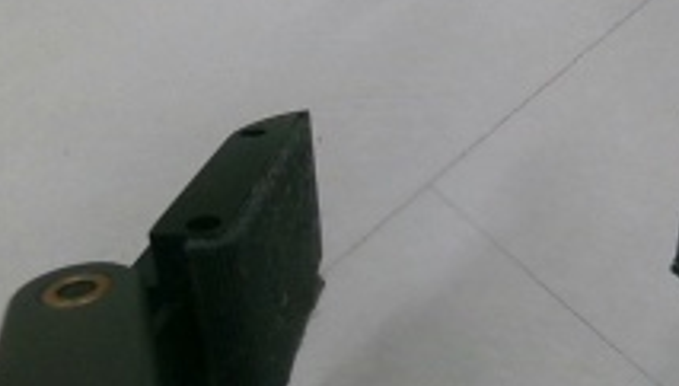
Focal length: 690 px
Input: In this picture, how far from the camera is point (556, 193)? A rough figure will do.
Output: approx. 15 centimeters
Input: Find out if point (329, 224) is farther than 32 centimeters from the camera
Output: no
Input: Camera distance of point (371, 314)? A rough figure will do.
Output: approx. 14 centimeters
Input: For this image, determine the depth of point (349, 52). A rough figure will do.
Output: approx. 18 centimeters
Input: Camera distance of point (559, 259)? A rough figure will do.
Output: approx. 14 centimeters
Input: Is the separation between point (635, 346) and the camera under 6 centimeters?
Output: no
